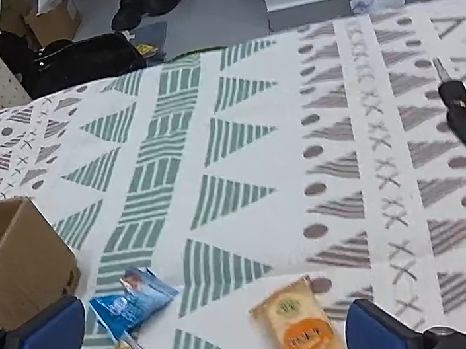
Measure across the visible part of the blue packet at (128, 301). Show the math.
True span ~ 5.6 cm
Edges: (102, 323), (157, 278)
Span in the image = sqrt((157 - 102)**2 + (323 - 278)**2) = 71 px
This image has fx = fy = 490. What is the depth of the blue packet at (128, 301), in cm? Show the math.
Distance from the camera = focal length * true span / span in the image = 490 * 5.6 / 71 = 38.6 cm
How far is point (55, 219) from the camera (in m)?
0.521
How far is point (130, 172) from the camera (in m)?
0.532
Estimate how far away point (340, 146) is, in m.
0.438
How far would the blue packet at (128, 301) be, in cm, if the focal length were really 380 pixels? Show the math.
Distance from the camera = focal length * true span / span in the image = 380 * 5.6 / 71 = 30.0 cm
